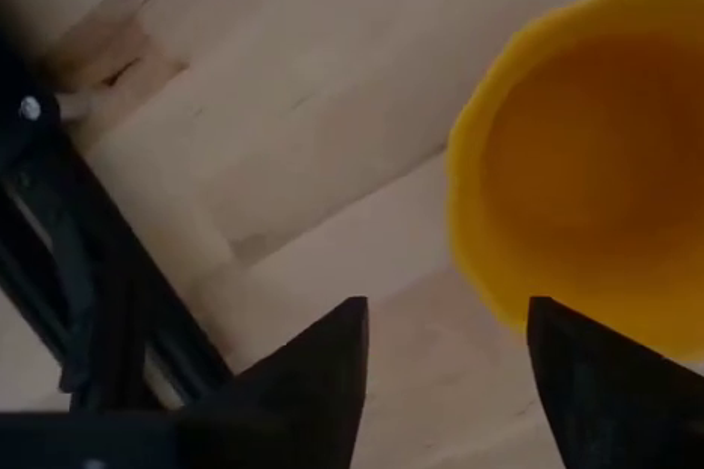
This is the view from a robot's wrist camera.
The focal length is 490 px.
How far do I need to slide sideways to line up with the yellow-orange ceramic mug? Right 8.5 centimeters.
3.6 centimeters forward along the gripper axis — would that still leave it short of the yellow-orange ceramic mug? Yep.
Is it an upward or downward move in the gripper's image to point at the yellow-orange ceramic mug? Up.
